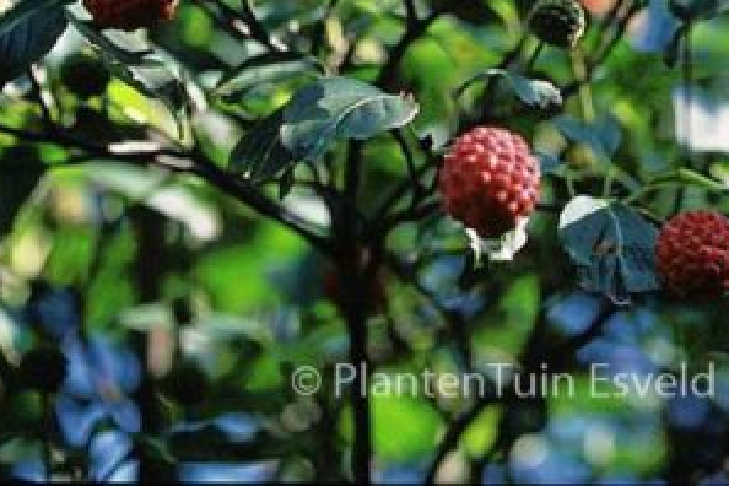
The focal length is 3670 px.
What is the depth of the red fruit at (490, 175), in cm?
76.8
